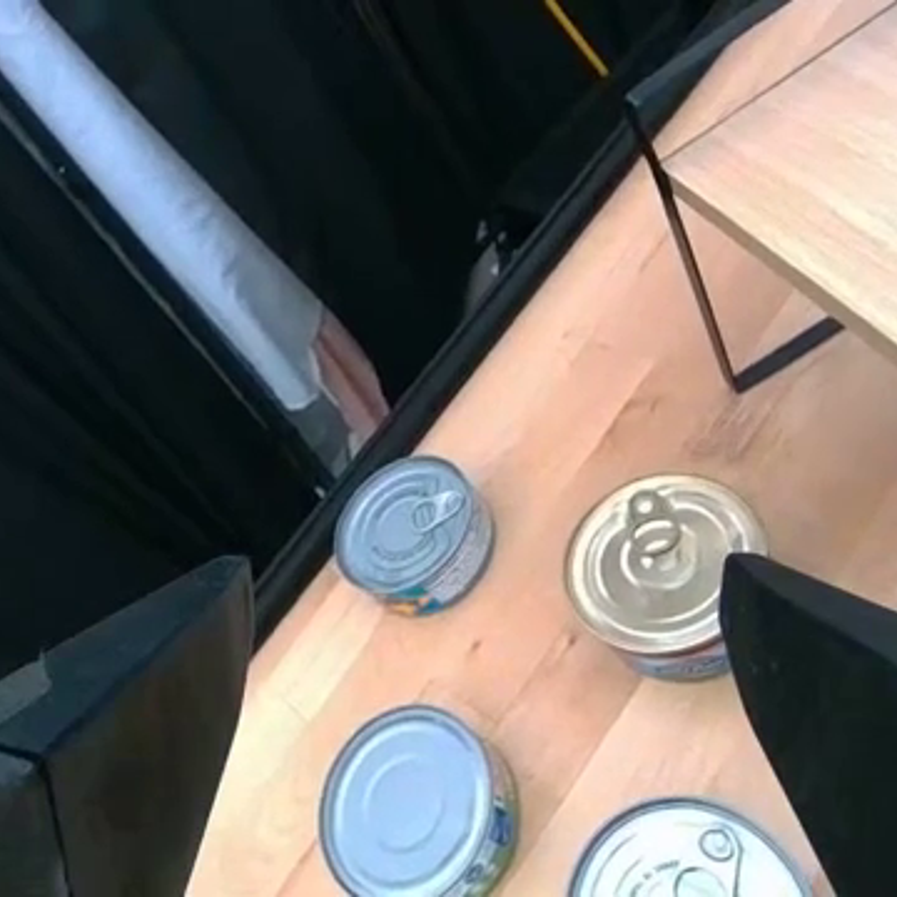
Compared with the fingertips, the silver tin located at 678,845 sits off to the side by 9cm to the right.
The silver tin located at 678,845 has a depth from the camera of 29cm.
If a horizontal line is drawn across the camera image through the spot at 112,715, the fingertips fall above it.
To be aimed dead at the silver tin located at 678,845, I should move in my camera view down.
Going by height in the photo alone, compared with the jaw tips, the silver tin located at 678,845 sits lower.
